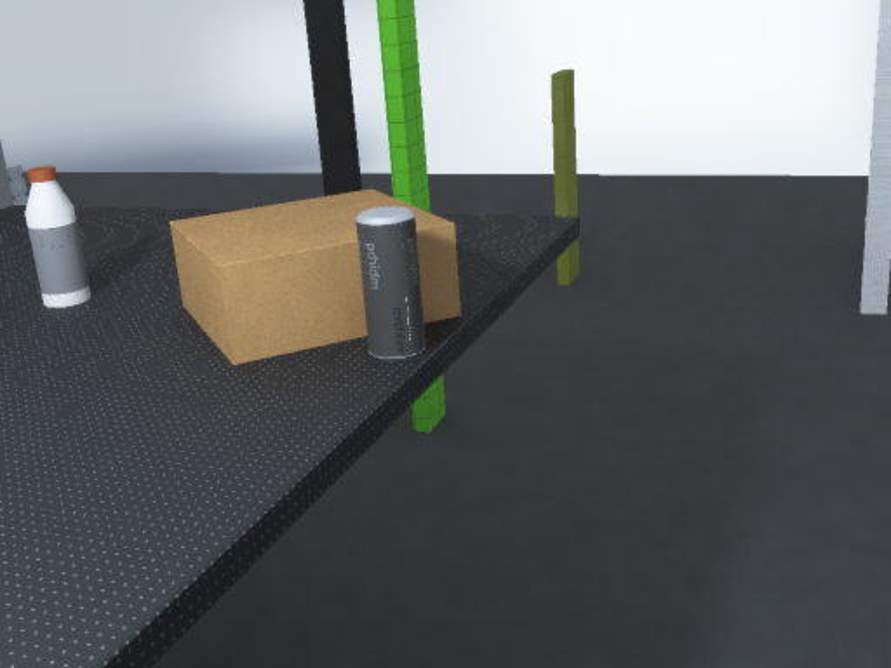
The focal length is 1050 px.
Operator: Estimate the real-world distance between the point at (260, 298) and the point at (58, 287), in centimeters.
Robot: 34.9 cm
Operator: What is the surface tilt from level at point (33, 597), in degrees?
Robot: 0 degrees
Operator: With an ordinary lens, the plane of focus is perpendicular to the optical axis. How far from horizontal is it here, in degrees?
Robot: 71 degrees
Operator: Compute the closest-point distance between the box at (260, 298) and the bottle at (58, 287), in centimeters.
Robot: 13.4 cm
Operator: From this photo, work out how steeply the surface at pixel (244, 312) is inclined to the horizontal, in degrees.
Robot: 90 degrees
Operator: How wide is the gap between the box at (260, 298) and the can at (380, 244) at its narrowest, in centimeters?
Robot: 3.2 cm
